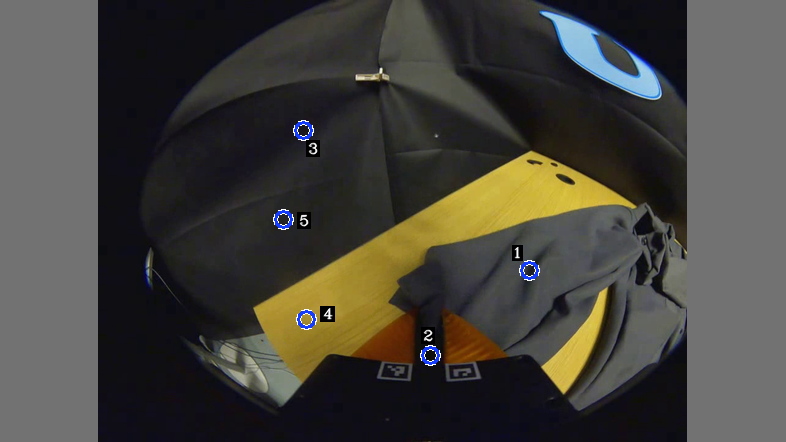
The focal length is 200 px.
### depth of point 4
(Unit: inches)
About 6.2 inches

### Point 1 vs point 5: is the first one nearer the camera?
Yes

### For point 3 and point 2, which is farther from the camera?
Point 3

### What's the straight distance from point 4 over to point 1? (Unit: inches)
About 9.2 inches

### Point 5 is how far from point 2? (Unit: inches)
About 21.2 inches

